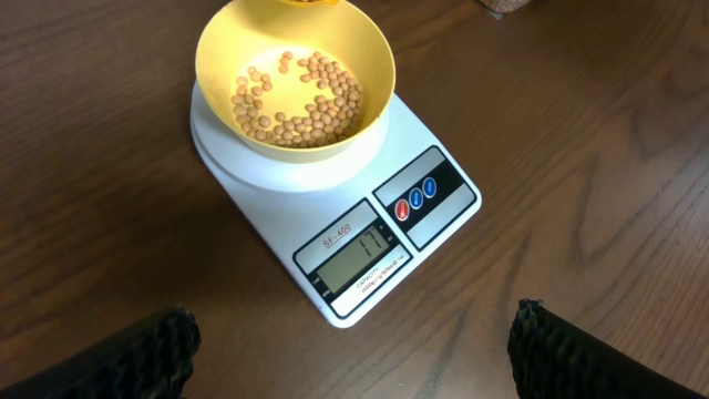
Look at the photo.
In this photo, of the scale at pixel <444, 176> and the bowl at pixel <222, 44>, the more distant one is the scale.
The direct distance between the scale at pixel <444, 176> and the bowl at pixel <222, 44> works out to 181 millimetres.
Seen from the camera, the point at <342, 249> lies at a depth of 248 millimetres.
The point at <188, 40> is at a depth of 308 millimetres.
